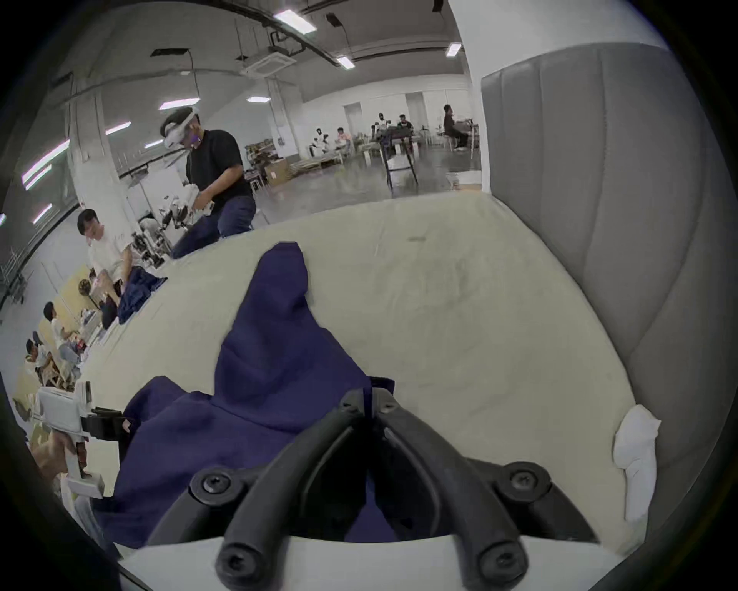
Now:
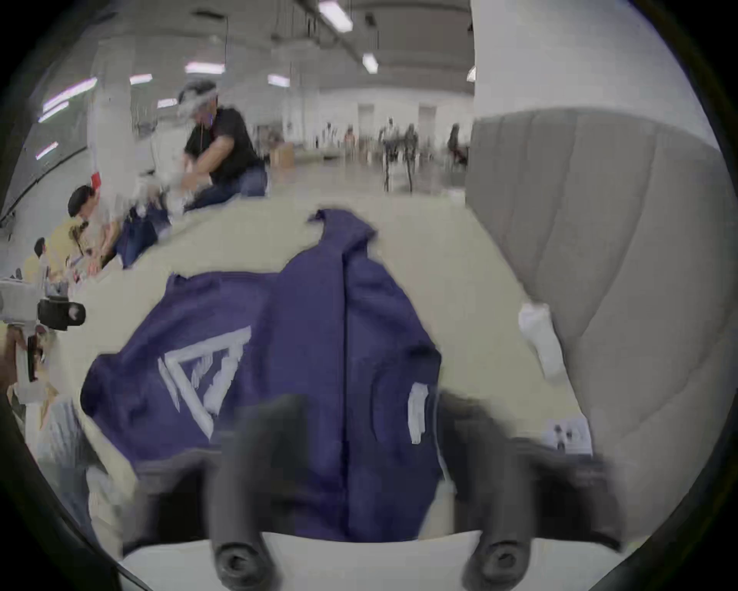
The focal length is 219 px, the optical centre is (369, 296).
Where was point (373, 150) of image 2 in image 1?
[369, 147]
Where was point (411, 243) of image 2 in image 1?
[439, 288]
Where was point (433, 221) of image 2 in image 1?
[462, 234]
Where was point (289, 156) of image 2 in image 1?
[286, 170]
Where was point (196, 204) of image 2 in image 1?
[182, 248]
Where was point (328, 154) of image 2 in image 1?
[325, 159]
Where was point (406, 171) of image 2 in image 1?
[407, 162]
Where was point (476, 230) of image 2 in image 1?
[525, 238]
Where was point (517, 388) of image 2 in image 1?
out of view
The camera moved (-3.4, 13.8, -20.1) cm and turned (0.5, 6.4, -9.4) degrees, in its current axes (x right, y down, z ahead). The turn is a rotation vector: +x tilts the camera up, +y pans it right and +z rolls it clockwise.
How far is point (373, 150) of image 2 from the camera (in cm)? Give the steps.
Match in image 1: (369, 147)
Lens distortion: too large to triangulate
Depth ≈ 641.0 cm
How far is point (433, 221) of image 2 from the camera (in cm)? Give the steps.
Match in image 1: (462, 234)
Lens distortion: too large to triangulate
Depth ≈ 65.6 cm
